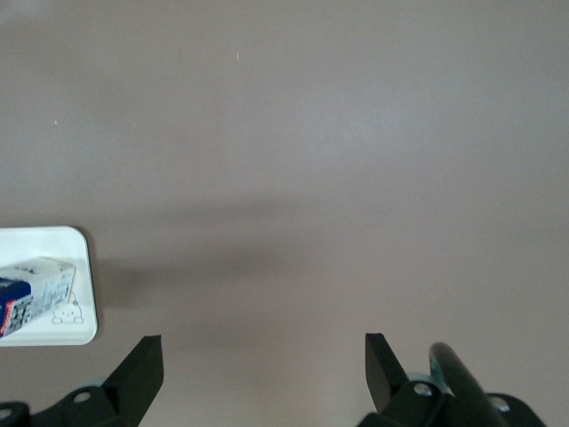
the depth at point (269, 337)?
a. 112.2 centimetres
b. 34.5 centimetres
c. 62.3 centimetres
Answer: c
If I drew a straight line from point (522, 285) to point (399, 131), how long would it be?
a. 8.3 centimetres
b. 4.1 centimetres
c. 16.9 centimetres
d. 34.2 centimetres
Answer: d
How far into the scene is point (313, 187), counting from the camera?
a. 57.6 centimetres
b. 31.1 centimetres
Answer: a
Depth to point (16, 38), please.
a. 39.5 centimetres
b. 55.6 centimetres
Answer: b
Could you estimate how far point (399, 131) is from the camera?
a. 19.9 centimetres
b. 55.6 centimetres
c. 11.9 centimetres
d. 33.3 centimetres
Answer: b
